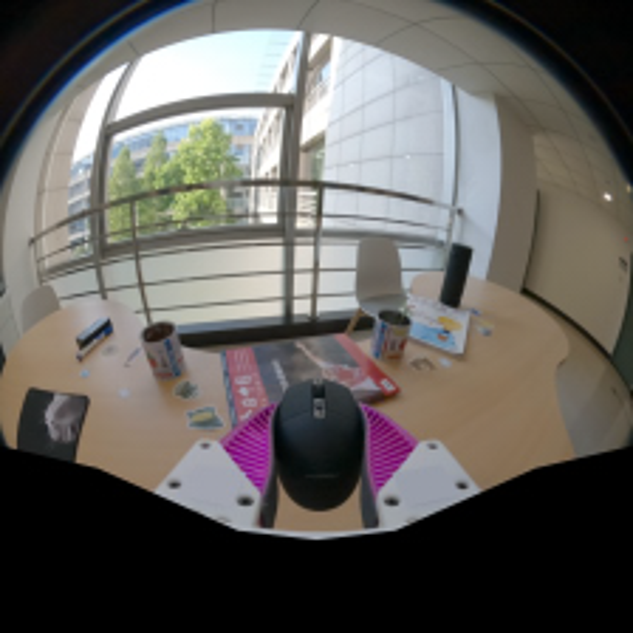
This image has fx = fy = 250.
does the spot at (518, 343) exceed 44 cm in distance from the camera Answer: yes
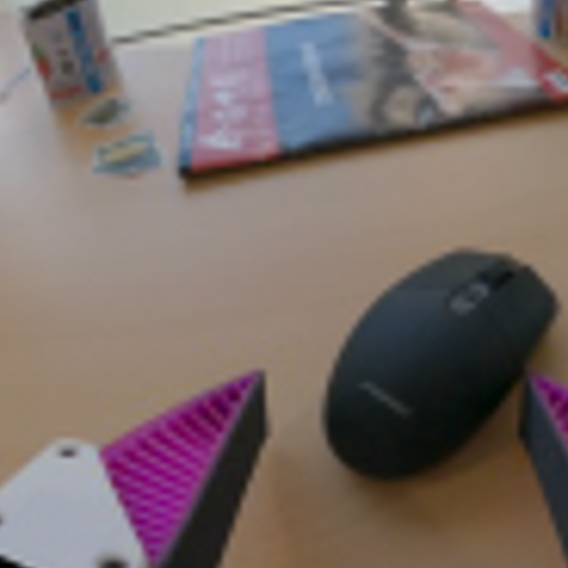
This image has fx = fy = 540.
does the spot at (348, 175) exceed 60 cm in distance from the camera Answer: no
